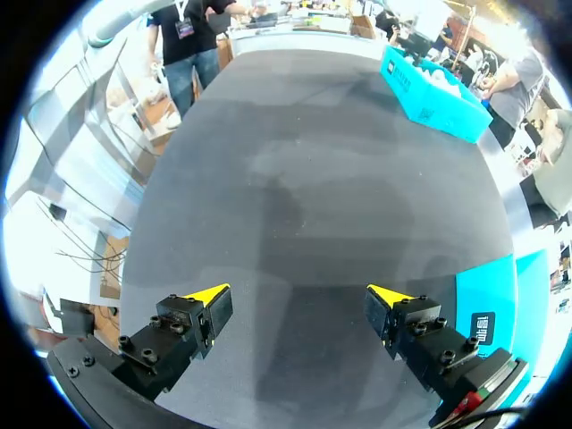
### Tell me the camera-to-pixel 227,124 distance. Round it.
Roughly 15 inches

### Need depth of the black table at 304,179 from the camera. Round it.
Roughly 13 inches

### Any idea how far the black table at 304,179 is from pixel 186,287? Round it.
Roughly 11 inches

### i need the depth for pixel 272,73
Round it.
Roughly 20 inches

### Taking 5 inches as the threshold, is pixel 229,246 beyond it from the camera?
Yes

